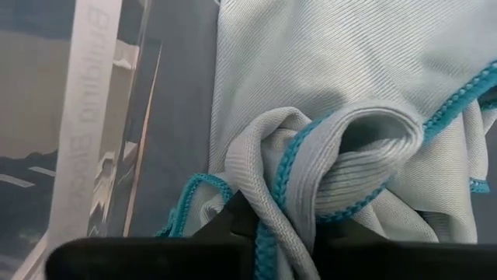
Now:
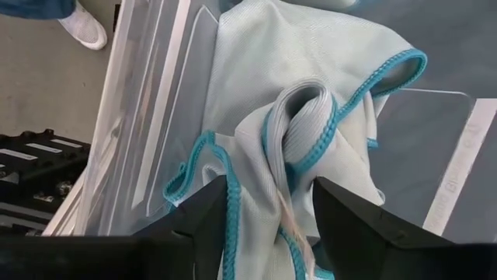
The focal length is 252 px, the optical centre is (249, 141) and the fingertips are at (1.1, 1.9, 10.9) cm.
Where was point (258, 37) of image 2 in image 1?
[279, 19]
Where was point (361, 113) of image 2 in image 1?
[459, 135]
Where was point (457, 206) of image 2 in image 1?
out of view
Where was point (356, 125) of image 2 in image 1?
[449, 156]
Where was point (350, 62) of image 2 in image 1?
[435, 52]
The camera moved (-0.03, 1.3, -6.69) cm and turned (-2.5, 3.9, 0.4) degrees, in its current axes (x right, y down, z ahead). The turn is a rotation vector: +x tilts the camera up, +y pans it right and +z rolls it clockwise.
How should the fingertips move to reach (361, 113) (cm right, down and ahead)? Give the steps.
Same point in image 1: (459, 135)
Lens distortion: small
With the camera's turn undone = (459, 135) rotated by (2.5, -3.9, -0.4) degrees = (432, 123)
Shift in x = 432 − 361 = 71 px
Pixels from centre = 432 − 249 = 183 px
Depth = (focal length × move right − pixels from centre × move ahead) / shift = (252 × (-0.03) − 183 × (-6.69)) / 71 = (-7.56 − (-1224.27)) / 71 = 1216.71 / 71 = 17.1 cm
Right of the camera = (x − centre x) × depth / focal length = (361 − 249) × 17.1 / 252 = 7.6 cm
Down from the camera = (y − centre y) × depth / focal length = (113 − 141) × 17.1 / 252 = -1.9 cm
Offset = (right, down, depth) − fingertips = (7.6, -1.9, 17.1) − (1.1, 1.9, 10.9) = (6.5, -3.8, 6.2) cm
Would the fingertips close on that exact spot? no
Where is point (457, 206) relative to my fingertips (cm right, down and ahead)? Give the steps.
Same point in image 1: out of view, so can't triangulate
Estimated depth ≈ 13.0 cm
Right of the camera ≈ 10.9 cm
Down from the camera ≈ 3.4 cm
Offset = (right, down, depth) − fingertips = (10.9, 3.4, 13.0) − (1.1, 1.9, 10.9) = (9.8, 1.5, 2.1) cm
Would the fingertips close on that exact spot? no
